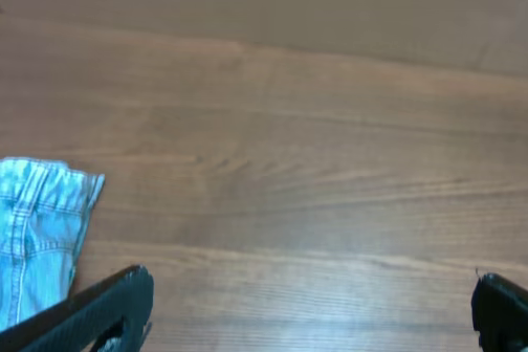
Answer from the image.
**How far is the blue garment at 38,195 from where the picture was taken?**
0.308 m

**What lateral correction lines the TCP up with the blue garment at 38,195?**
left 0.254 m

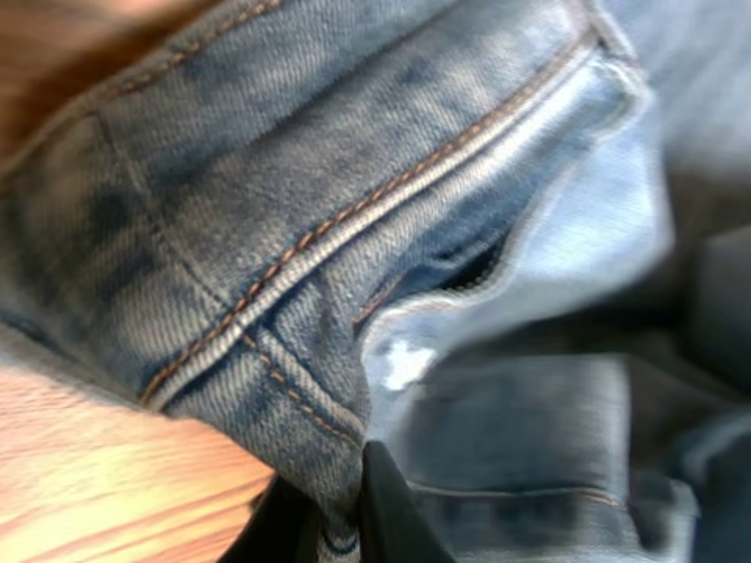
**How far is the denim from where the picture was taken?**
0.088 m

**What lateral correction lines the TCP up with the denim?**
right 0.004 m

